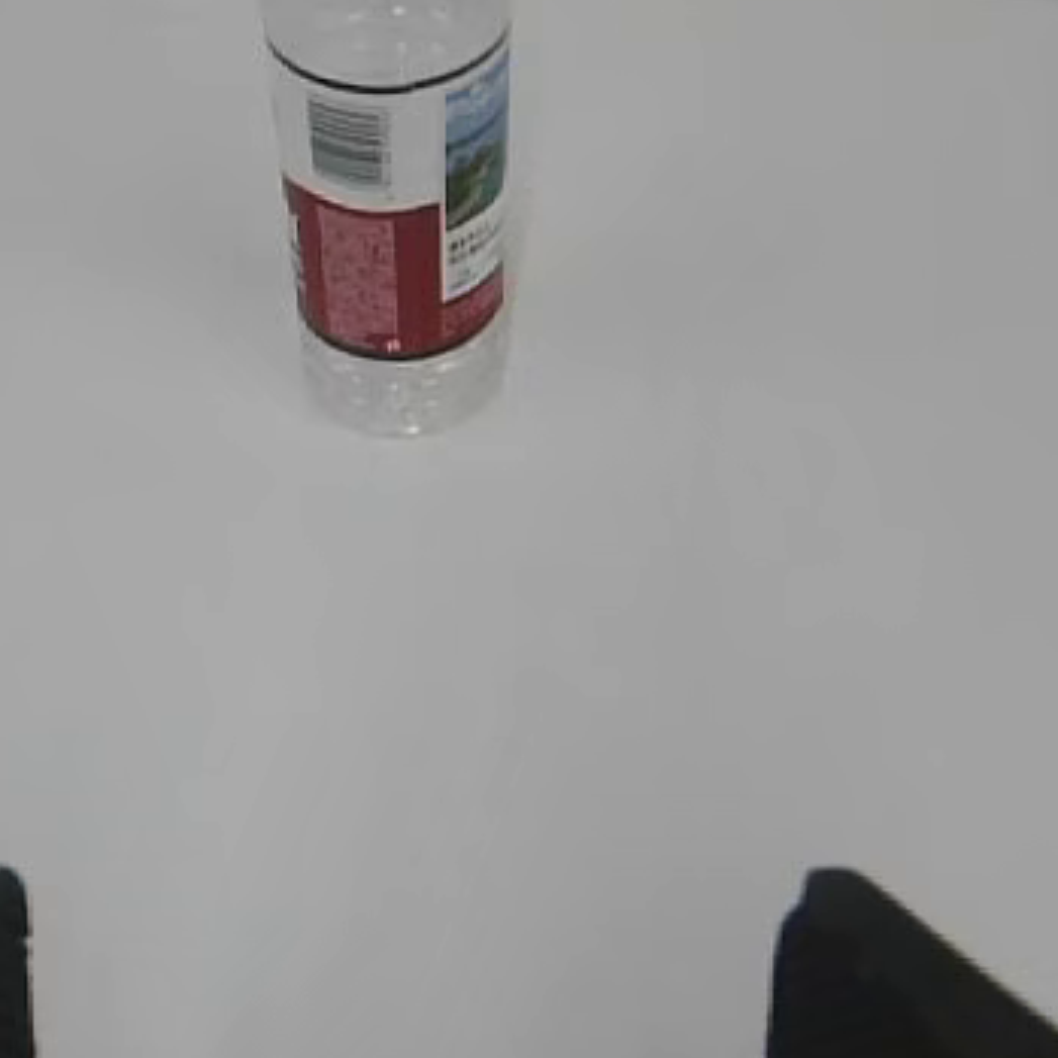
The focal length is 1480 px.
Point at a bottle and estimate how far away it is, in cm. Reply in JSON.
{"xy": [386, 31], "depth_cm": 33.2}
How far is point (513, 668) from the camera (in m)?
0.375
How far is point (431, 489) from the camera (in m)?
0.412
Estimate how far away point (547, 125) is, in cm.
51.5
